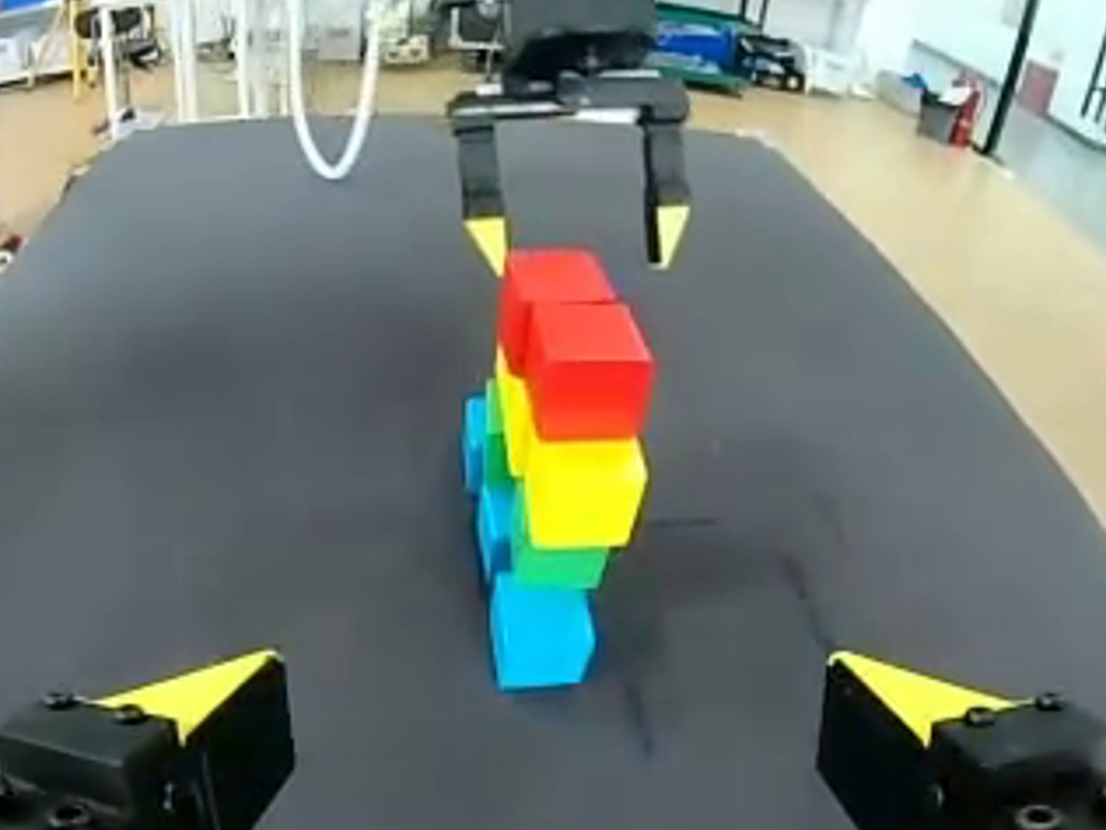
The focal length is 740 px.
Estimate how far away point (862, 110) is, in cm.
410.3
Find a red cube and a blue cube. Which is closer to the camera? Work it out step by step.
Red cube: at (586, 376), depth: about 20.2 cm
Blue cube: at (540, 625), depth: about 23.5 cm
Depths: 20.2 < 23.5
Closer: red cube
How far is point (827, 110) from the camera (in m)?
3.889
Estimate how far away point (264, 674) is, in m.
0.094
